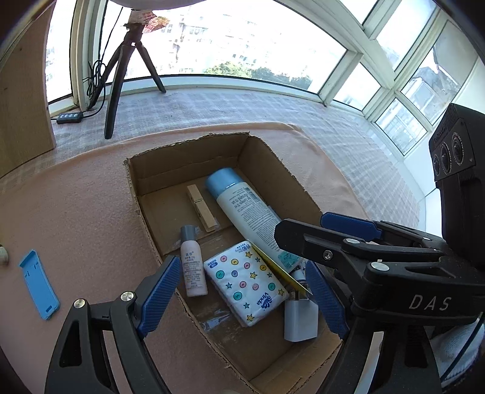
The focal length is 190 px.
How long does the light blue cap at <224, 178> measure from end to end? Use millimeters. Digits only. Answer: 39
